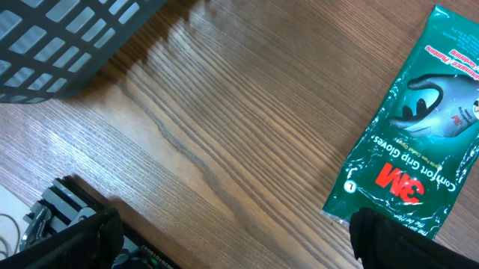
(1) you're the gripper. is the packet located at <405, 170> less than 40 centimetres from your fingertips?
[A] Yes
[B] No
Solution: [A] Yes
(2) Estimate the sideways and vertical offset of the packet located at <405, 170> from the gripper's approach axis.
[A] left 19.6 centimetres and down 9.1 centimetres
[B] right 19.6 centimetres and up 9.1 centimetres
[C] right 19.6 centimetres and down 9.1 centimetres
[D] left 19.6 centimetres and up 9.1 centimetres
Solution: [C] right 19.6 centimetres and down 9.1 centimetres
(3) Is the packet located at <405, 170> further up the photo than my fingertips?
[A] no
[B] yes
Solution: [B] yes
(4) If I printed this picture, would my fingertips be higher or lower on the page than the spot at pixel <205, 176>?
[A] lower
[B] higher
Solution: [A] lower
